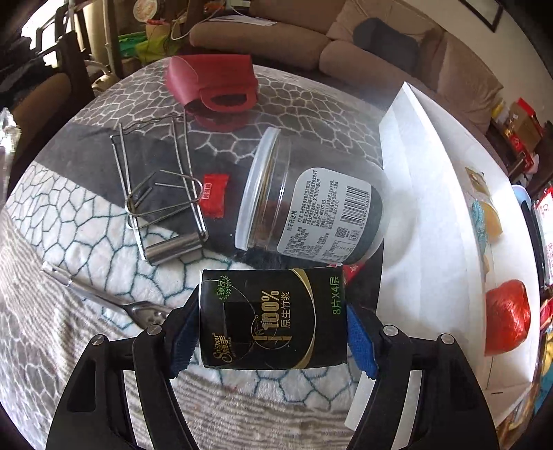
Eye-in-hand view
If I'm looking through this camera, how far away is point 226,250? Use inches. 6.4 inches
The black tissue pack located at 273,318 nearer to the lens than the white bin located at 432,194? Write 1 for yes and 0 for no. 1
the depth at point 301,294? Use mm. 94 millimeters
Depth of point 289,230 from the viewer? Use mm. 113 millimeters
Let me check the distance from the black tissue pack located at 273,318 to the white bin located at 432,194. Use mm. 137 millimeters
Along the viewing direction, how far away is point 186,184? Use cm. 18.1 centimeters
